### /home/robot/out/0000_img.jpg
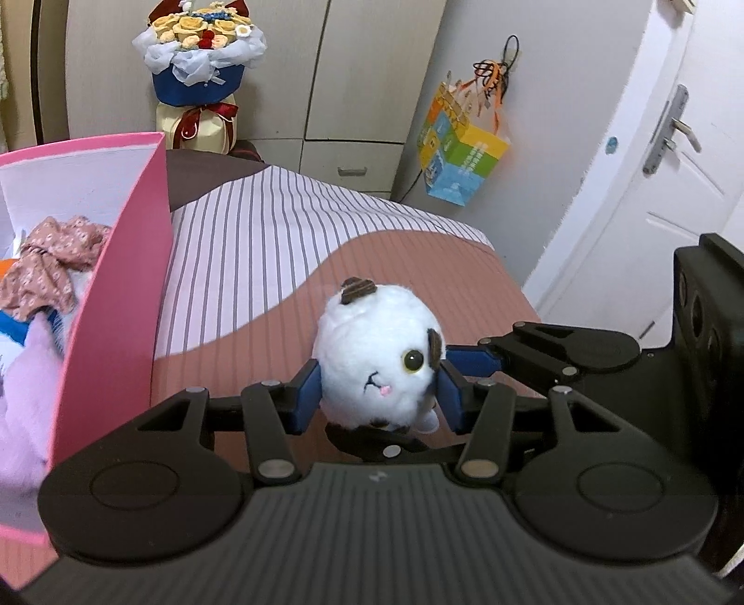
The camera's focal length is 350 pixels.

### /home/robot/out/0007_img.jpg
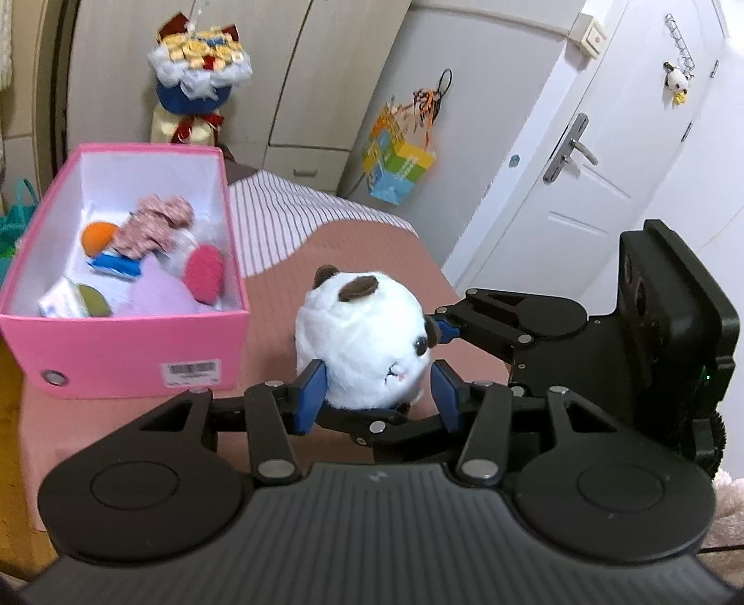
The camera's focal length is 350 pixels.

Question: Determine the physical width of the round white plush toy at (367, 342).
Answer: I'd estimate 6.5 centimeters.

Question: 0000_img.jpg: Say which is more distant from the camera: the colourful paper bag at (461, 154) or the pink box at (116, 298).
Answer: The colourful paper bag is deeper.

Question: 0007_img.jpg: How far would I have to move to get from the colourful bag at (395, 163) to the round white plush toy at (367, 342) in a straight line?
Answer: About 82.0 centimeters apart.

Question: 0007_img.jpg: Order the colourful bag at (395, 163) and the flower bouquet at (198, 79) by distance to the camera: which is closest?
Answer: That's the flower bouquet.

